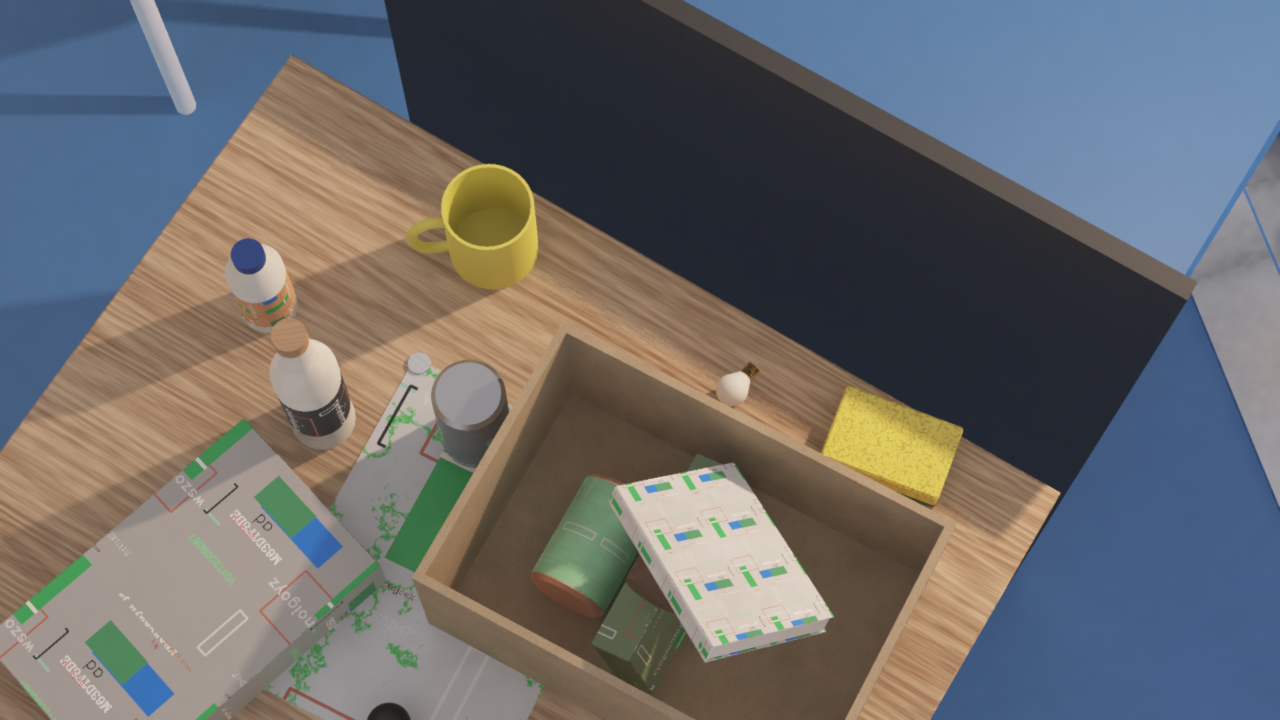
### Next: depth of the surface at x=973, y=438 minus depth of the mug at x=485, y=227. [cm]
About 39 cm.

### Estimate depth: the bulb at x=736, y=385. [cm]
217 cm from the camera.

### Which is at less depth: the surface at x=489, y=157 or the surface at x=601, y=381?
The surface at x=601, y=381 sits closer.

### Is the can at x=586, y=551 less than 420 cm away from where the picture was taken?
Yes.

### What's the distance from my viewpoint to the surface at x=476, y=155 in cm?
That's 275 cm.

### Determine the distance from the can at x=586, y=551 to the bulb at x=736, y=385. [cm]
The distance is about 22 cm.

### From this vantage point, how far off is the surface at x=686, y=492 in cm?
Approximately 199 cm.

### What distance separates the surface at x=604, y=649 from the camera in cm?
Looks like 202 cm.

